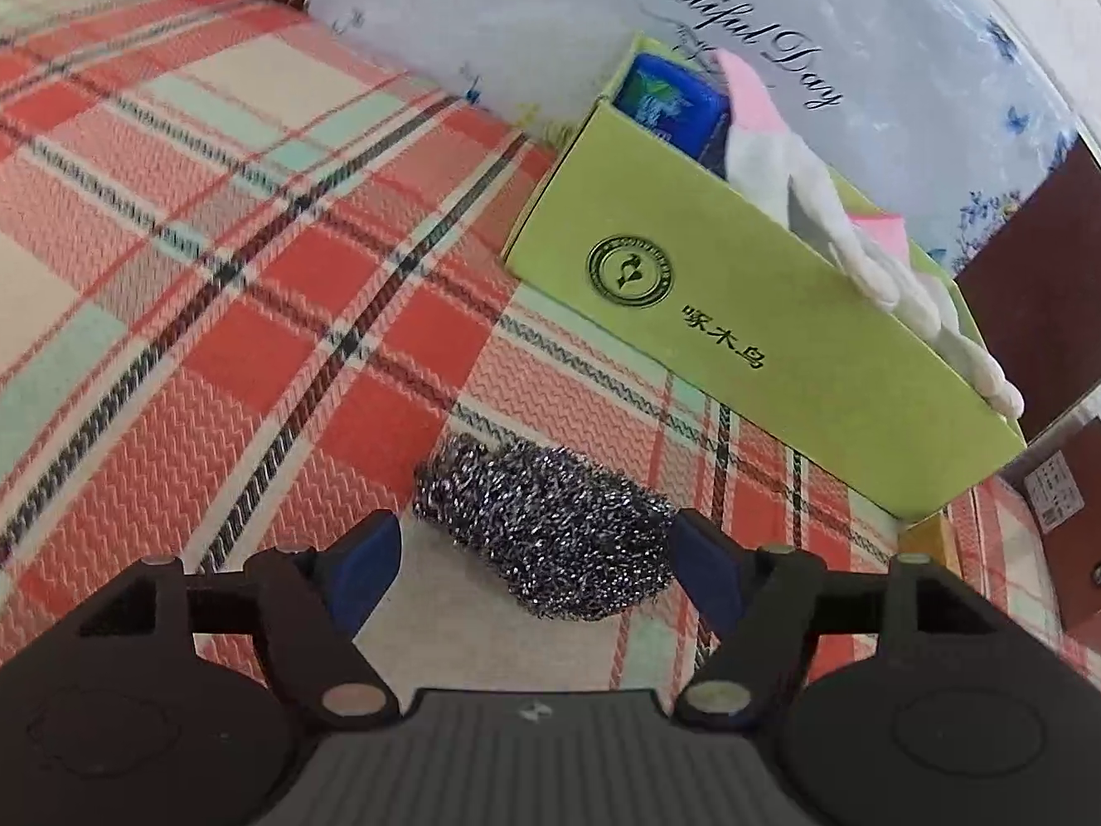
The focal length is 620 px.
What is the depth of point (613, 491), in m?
0.16
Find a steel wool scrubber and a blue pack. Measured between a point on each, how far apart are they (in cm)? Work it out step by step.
Steel wool scrubber: pixel (544, 522), depth ≈ 16.0 cm
Blue pack: pixel (672, 104), depth ≈ 27.0 cm
Gap in the image plane ≈ 17.9 cm
Depth gap = 27.0 − 16.0 = 11.0 cm
Distance = √(gap in the image plane² + depth gap²) = √(17.9² + 11.0²) = 21.0 cm
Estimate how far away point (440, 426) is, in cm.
19.9
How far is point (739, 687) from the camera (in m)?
0.06
